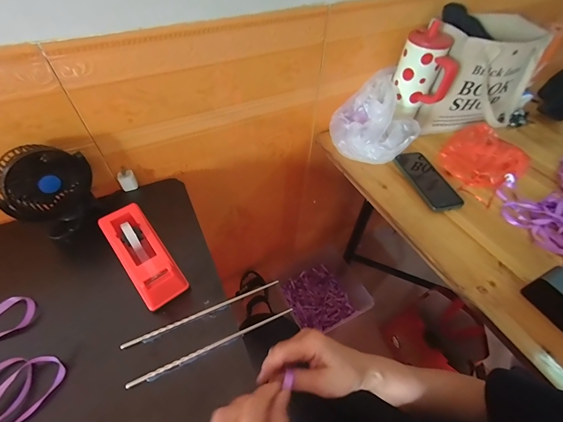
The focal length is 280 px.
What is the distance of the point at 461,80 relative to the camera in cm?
63.8

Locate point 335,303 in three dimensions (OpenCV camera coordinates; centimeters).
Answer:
(22.0, 38.3, 117.1)

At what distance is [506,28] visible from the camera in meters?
0.652

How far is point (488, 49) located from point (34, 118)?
805 mm

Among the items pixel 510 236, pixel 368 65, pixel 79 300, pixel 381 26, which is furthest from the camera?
pixel 368 65

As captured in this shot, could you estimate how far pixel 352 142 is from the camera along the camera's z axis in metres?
0.633

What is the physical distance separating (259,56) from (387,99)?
0.300 meters

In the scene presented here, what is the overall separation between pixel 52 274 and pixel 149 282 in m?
0.244

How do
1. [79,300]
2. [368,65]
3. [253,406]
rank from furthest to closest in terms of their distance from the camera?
[368,65]
[79,300]
[253,406]

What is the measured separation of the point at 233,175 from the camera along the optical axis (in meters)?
0.702

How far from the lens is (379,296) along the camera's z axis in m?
1.143

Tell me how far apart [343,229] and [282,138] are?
1.947ft

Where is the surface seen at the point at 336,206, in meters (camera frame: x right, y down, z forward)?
(0.213, -0.016, 1.110)

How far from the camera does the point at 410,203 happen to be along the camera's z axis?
584 millimetres

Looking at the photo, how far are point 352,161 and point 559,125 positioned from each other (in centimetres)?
66.3

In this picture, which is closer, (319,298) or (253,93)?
(253,93)

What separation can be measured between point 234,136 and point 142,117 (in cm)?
18.6

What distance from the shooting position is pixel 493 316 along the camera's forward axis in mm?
442

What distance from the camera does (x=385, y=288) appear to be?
1146 mm

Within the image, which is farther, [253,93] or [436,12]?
[436,12]

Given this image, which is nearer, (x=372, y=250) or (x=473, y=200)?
(x=473, y=200)

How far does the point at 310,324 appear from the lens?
3.593 feet

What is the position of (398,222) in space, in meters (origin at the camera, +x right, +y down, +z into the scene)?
(0.224, 0.022, 0.546)
